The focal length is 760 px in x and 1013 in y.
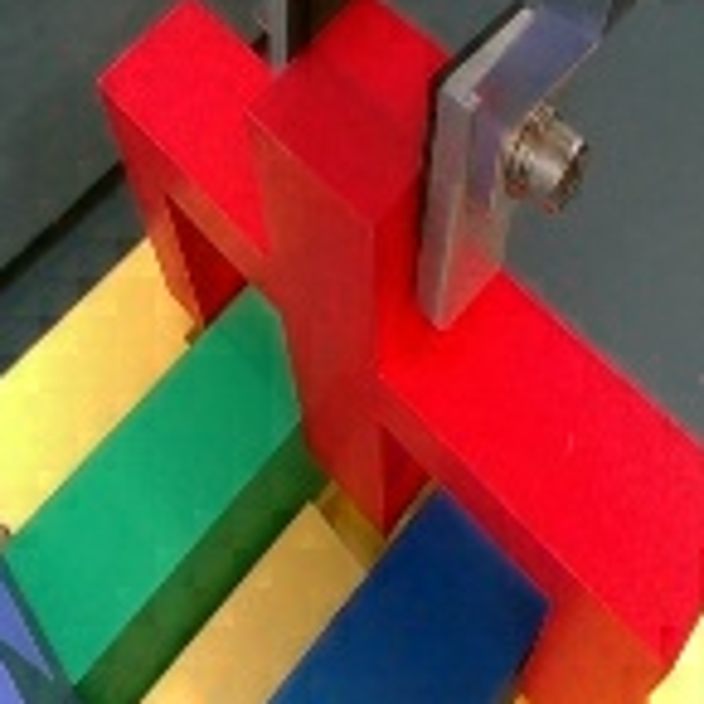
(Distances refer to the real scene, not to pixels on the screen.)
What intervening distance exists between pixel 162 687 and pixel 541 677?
0.100 m

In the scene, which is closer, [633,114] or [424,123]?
[424,123]

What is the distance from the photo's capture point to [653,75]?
0.362m

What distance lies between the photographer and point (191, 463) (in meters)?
0.202

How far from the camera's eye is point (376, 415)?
15.9 cm

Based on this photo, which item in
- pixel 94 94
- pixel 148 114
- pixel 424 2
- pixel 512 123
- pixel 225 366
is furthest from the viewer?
pixel 424 2

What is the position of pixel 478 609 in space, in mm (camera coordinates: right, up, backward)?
(30, -46, -182)

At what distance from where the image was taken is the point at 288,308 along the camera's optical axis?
16.5 cm

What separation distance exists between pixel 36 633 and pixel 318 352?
0.272 ft

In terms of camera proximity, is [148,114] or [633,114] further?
[633,114]

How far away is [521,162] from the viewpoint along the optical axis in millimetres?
110

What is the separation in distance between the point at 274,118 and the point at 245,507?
99 millimetres

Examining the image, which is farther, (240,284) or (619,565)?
(240,284)

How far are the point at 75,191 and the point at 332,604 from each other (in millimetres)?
206

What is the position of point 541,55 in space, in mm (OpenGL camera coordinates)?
(26, 31, -105)

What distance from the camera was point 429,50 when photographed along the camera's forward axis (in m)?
0.133

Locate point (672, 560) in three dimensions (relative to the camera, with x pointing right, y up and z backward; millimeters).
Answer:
(54, -26, -128)

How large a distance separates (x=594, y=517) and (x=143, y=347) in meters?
0.165

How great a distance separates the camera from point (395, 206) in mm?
121

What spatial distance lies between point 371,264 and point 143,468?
0.103 metres

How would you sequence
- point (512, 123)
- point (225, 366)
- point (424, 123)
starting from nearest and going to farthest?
point (512, 123) < point (424, 123) < point (225, 366)

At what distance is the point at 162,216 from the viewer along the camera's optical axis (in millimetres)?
205

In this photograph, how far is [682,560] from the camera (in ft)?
0.421
